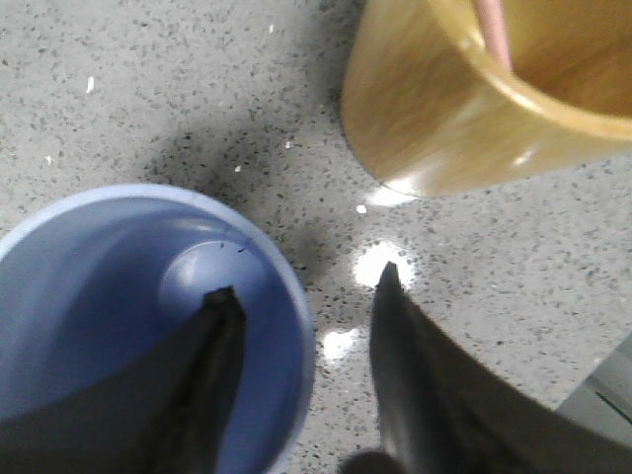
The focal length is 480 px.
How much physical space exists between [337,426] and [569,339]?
107 millimetres

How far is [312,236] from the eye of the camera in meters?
0.210

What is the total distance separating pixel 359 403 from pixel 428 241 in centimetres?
7.5

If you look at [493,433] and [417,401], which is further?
[417,401]

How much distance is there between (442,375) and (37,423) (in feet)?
0.200

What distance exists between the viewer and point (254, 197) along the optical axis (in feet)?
0.686

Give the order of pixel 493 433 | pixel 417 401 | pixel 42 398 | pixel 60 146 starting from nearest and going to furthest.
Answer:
pixel 493 433
pixel 417 401
pixel 42 398
pixel 60 146

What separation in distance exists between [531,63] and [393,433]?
0.147 metres

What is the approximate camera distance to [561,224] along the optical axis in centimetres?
21.4

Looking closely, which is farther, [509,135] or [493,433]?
[509,135]

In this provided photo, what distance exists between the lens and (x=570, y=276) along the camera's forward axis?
0.701ft

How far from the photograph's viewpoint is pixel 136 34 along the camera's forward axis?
0.689 feet

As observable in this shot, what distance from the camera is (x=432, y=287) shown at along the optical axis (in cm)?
21.1

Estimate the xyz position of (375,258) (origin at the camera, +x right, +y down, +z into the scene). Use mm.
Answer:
(26, 19, 210)

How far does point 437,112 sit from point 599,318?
0.163m

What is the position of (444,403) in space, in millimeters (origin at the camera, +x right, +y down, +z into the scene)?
(20, 30, 77)

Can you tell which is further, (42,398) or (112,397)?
(42,398)

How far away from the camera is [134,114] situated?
0.209m

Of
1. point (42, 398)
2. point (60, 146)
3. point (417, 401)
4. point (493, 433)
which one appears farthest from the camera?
point (60, 146)

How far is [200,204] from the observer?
104mm

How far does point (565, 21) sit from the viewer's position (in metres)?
0.162

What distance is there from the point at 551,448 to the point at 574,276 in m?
0.171

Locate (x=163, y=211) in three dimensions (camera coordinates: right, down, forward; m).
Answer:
(-0.042, -0.001, 0.132)
